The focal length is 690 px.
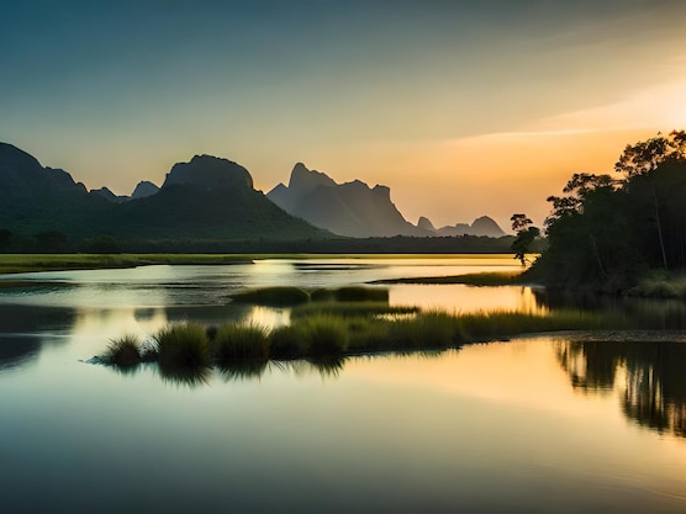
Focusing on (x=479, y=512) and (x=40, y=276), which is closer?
(x=479, y=512)

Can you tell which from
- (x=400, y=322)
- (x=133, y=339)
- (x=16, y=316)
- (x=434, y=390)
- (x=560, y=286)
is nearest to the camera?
(x=434, y=390)

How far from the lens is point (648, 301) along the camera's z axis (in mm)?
45161

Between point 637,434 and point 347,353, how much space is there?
11.4 metres

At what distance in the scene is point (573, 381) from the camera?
60.3ft

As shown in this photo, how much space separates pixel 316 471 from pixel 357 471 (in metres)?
0.65

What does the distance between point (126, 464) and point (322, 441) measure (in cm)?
354

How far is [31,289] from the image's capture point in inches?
2137

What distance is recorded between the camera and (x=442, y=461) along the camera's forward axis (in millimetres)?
11495

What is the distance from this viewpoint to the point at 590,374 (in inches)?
765

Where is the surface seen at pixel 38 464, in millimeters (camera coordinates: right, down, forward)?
(-5036, 3433, 11475)

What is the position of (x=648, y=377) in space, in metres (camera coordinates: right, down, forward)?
(8.13, 3.22, 18.48)

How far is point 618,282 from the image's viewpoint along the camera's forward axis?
5269 cm

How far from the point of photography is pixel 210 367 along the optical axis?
2021cm

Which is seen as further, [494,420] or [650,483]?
[494,420]

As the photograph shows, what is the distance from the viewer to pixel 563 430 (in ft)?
44.2

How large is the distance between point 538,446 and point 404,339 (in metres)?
12.5

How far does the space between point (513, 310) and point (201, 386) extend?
21.8m

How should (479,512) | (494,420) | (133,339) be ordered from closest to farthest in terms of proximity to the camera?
(479,512), (494,420), (133,339)

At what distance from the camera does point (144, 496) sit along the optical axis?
32.7 feet

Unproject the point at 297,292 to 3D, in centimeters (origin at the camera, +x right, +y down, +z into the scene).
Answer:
(-284, 226, 4378)

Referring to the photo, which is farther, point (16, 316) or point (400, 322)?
point (16, 316)

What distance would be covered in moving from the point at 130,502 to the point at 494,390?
33.8 ft
